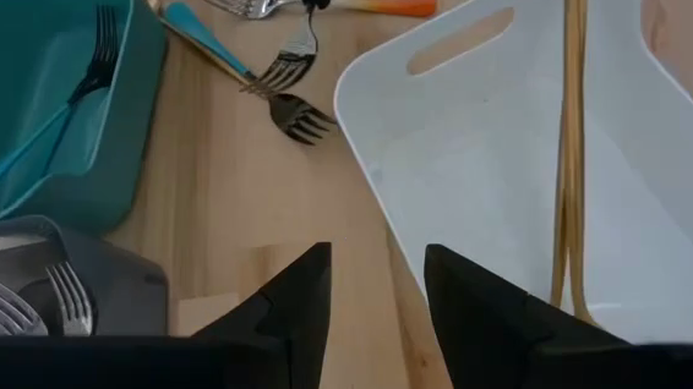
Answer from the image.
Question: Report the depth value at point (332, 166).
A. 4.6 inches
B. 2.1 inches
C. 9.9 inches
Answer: C. 9.9 inches

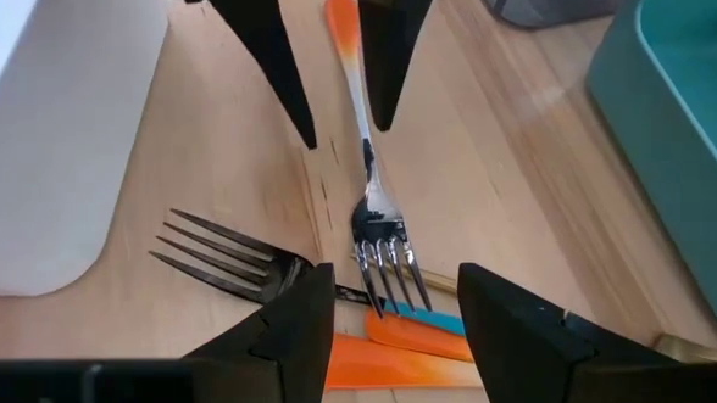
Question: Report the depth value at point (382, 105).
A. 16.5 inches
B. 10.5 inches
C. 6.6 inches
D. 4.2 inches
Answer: C. 6.6 inches

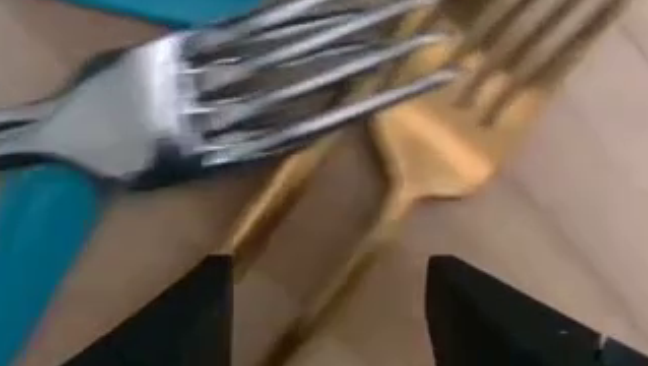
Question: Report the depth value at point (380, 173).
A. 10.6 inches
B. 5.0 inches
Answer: B. 5.0 inches

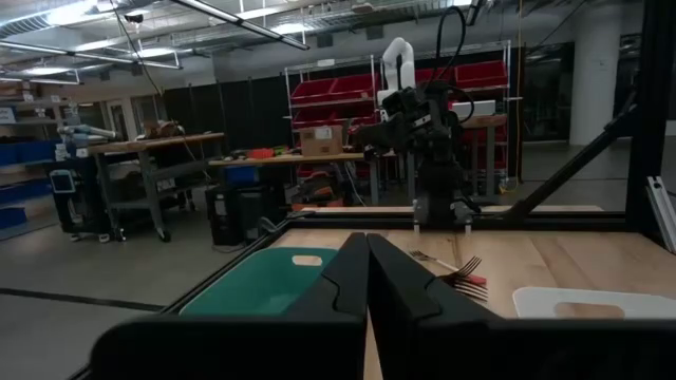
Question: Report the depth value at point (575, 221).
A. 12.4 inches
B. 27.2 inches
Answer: B. 27.2 inches

